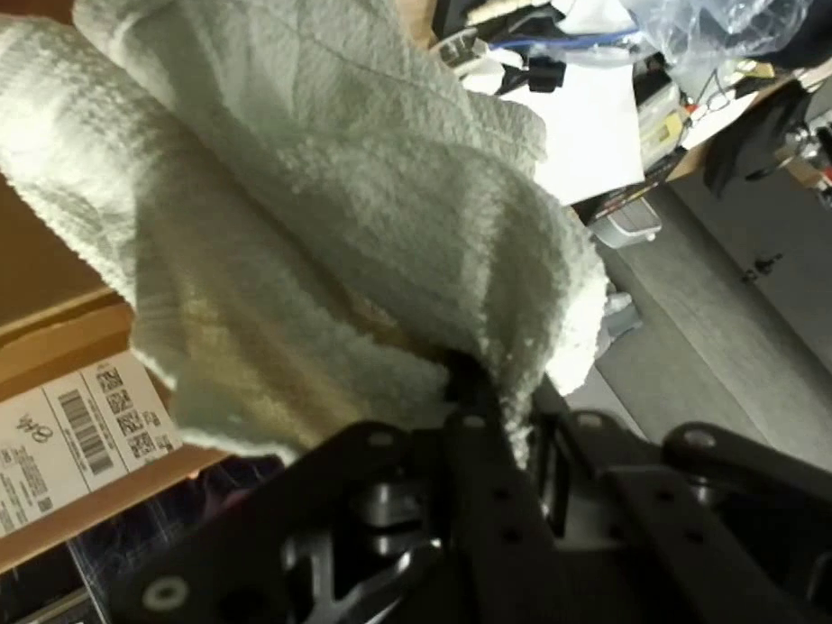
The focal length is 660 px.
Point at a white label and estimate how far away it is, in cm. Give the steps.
Location: (64, 444)
Opposite edges: (40, 385), (89, 493)
Apparent size = √((89 − 40)² + (493 − 385)²) = 119 px
True size ≈ 9.9 cm
Depth = focal length × true size ÷ apparent size = 660 × 9.9 ÷ 119 = 54.9 cm
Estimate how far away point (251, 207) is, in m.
0.156
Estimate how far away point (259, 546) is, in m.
0.093
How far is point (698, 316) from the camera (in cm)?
282.3
